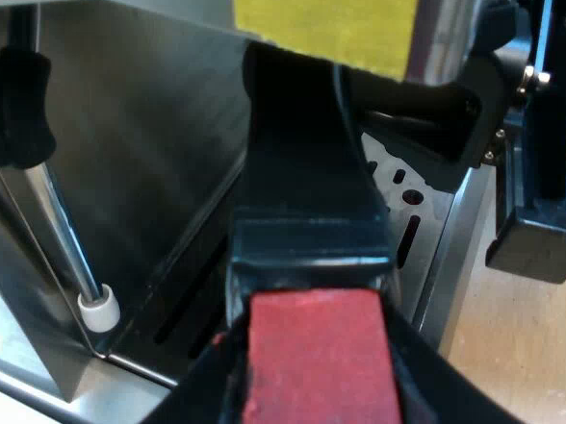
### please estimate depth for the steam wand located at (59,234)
18.3cm.

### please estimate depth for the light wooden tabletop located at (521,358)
30.2cm.

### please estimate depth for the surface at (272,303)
8.7cm.

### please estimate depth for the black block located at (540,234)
14.3cm.

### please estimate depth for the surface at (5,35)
14.8cm.

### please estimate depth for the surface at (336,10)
7.9cm.

